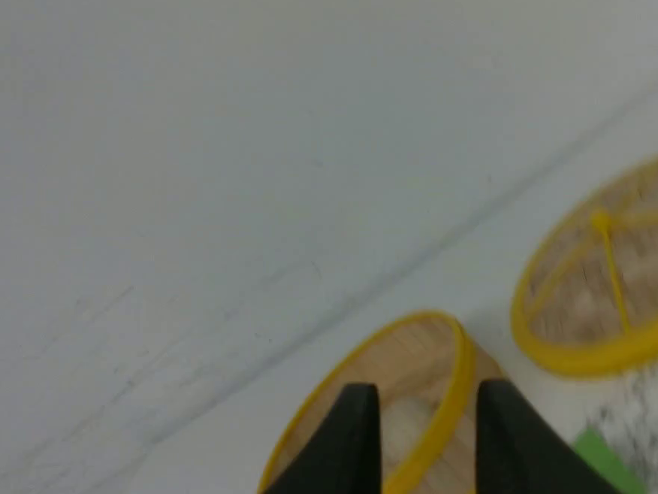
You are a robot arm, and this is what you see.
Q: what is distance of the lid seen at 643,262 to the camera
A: approximately 16.7 inches
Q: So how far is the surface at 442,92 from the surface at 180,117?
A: approximately 11.7 inches
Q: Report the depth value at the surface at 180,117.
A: approximately 31.5 inches
